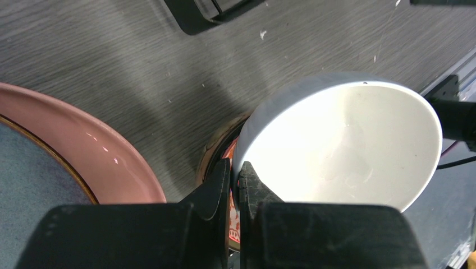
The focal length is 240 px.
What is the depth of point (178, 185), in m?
0.235
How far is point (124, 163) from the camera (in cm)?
15.6
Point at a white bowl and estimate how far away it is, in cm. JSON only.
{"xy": [348, 146], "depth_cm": 16.5}
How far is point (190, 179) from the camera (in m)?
0.240
